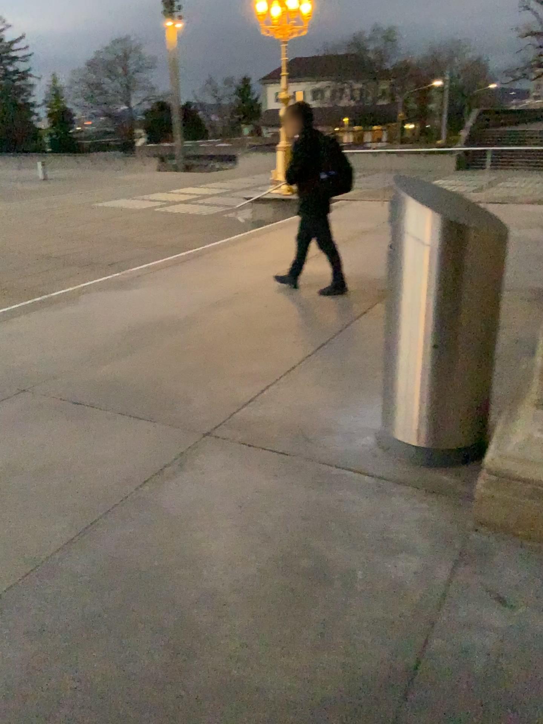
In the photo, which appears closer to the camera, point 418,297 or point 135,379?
point 418,297

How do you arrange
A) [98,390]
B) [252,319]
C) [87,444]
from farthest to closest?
[252,319]
[98,390]
[87,444]

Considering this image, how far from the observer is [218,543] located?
2.34 meters

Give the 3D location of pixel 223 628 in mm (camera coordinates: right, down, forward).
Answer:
(-152, 886, 1944)

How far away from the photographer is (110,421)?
11.0 ft

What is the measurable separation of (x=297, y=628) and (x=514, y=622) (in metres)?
0.70

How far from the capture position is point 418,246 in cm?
249

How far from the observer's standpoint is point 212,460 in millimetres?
2920

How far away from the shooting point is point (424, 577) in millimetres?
2127

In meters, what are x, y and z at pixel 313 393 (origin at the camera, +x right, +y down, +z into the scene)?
(0.26, 0.23, 3.60)

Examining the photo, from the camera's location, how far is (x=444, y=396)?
2674 millimetres

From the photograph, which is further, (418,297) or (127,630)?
(418,297)

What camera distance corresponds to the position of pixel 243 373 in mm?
3920

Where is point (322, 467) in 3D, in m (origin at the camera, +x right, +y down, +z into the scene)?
(0.25, 0.53, 2.84)

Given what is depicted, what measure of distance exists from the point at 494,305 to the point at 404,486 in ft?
2.86

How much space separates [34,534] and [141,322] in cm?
273

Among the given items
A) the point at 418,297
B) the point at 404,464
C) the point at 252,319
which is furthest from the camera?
the point at 252,319

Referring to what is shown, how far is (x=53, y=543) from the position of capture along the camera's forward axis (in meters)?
2.38

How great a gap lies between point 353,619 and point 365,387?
185 cm

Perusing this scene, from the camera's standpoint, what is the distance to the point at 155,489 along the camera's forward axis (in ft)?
8.87

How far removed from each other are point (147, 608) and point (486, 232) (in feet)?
6.25

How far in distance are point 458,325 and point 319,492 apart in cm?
94

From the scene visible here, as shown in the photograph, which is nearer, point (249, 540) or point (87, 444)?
point (249, 540)
